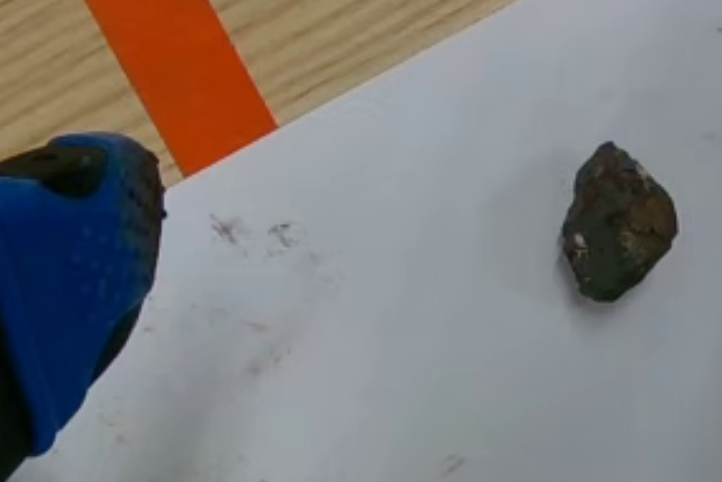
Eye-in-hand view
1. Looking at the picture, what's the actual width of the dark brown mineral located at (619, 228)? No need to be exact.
1 in
